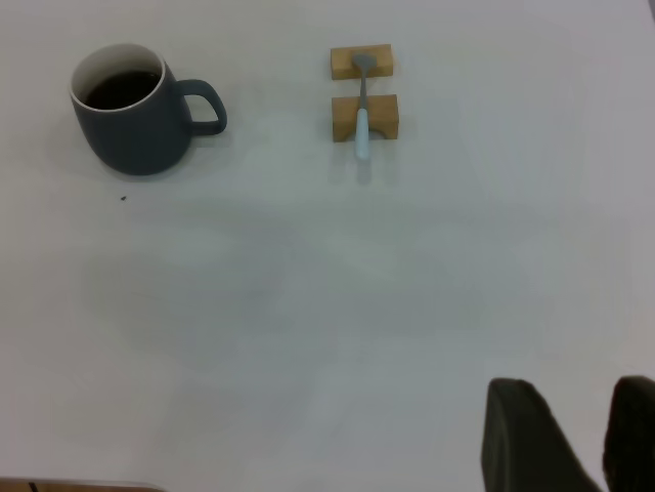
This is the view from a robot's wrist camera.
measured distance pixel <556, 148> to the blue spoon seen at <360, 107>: 18.5 cm.
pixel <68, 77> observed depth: 63.3 cm.
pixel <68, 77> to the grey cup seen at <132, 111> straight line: 17.4 cm.
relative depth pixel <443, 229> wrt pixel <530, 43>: -10.4 cm.
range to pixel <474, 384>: 47.4 cm.
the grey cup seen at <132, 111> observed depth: 50.6 cm.
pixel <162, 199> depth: 56.0 cm.
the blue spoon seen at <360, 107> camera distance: 56.9 cm.
